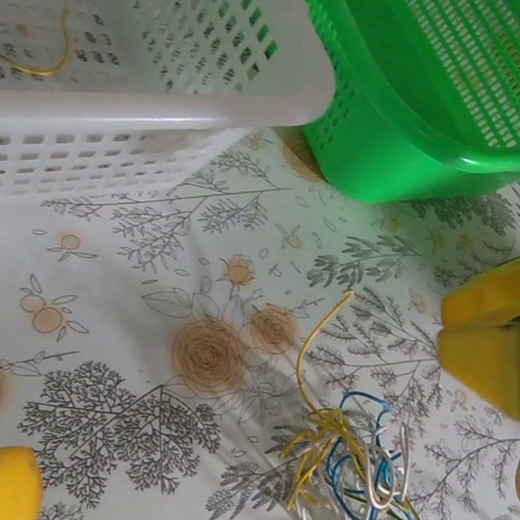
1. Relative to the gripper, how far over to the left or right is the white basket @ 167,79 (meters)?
0.062 m to the left
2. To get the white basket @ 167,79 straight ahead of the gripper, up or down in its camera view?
up
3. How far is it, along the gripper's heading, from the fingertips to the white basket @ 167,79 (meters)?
approximately 0.235 m
